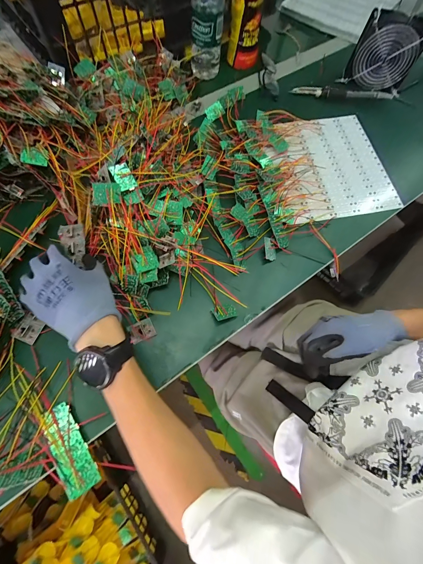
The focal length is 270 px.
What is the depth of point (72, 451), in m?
0.318
